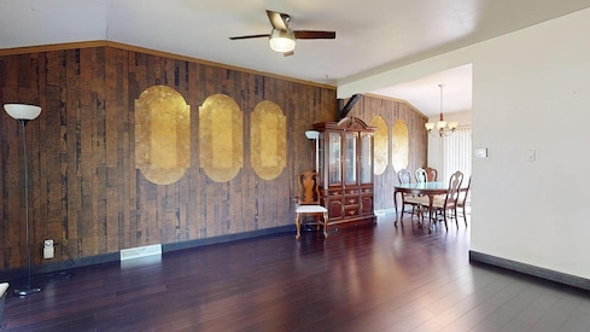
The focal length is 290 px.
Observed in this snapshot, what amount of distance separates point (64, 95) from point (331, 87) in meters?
4.11

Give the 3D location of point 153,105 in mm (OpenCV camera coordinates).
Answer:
(-1881, -814, 4082)

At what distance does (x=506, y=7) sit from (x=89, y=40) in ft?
14.8

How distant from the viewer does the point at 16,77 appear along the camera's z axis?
3436mm

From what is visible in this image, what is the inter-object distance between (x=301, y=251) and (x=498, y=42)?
3.52m

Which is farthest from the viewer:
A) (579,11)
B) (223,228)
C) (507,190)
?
(223,228)

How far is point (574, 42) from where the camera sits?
264 centimetres

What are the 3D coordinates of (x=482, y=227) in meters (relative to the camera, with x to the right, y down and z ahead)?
(2.28, 0.75, 3.43)

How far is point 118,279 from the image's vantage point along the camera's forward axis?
3.28 m

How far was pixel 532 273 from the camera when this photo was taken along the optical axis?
2.99 metres

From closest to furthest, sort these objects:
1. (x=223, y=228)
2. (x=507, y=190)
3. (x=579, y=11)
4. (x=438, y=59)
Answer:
(x=579, y=11) < (x=507, y=190) < (x=438, y=59) < (x=223, y=228)

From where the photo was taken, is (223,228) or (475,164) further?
(223,228)

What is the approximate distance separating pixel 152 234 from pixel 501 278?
13.9 feet

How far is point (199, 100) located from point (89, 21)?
1.56 meters

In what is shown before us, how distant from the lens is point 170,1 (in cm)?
267

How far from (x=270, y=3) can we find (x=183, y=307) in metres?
2.76

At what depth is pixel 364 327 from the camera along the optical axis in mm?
2157

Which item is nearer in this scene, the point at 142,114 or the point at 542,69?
the point at 542,69

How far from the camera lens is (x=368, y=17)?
9.44 ft

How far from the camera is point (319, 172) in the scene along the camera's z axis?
536cm

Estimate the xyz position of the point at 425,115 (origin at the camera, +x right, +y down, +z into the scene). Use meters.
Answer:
(3.50, -1.35, 7.60)

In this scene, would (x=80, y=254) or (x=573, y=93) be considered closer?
(x=573, y=93)

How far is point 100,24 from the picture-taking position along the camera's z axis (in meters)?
3.19
